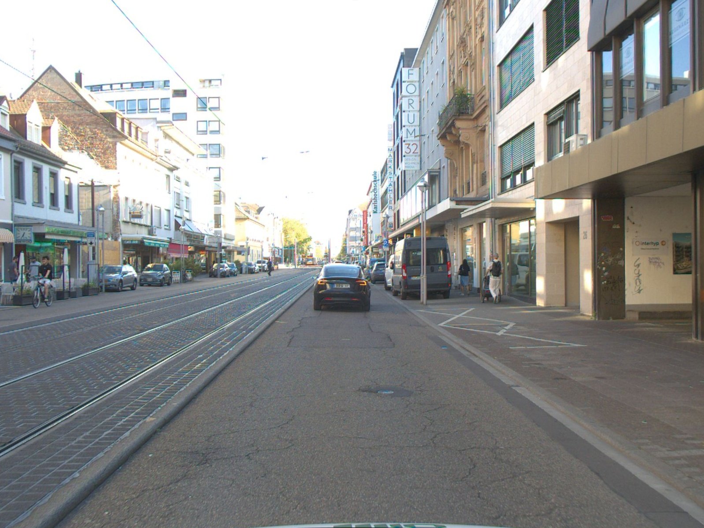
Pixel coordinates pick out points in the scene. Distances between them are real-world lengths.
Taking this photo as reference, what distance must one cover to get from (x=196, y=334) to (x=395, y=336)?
402 cm

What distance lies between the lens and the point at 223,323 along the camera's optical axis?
16471 millimetres

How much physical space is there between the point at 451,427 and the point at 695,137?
246 inches

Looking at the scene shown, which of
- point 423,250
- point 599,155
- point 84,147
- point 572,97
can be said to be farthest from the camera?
point 84,147

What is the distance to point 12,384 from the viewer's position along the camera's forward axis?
335 inches

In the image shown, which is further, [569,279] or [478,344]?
[569,279]

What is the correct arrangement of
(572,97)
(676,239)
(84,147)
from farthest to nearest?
(84,147) → (572,97) → (676,239)

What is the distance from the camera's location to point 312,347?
1261 centimetres

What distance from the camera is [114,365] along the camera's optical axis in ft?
32.0

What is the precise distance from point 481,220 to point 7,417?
27.7 meters

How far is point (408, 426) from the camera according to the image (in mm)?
6645

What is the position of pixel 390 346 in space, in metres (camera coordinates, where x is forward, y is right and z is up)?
(12.82, 0.71, -1.42)

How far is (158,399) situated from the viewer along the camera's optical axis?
7.45 m

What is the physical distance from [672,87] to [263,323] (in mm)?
9910

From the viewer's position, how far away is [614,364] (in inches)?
401

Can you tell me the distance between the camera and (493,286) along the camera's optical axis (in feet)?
82.8

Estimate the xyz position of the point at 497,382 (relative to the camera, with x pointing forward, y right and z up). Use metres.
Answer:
(8.95, 1.84, -1.42)

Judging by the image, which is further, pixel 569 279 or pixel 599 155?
pixel 569 279

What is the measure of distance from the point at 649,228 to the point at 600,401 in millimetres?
11864

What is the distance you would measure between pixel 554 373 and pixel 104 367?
6.10 metres

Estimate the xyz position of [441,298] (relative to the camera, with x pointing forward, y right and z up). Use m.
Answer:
(27.32, 3.42, -1.26)

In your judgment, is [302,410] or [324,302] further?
[324,302]

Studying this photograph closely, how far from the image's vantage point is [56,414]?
22.3ft
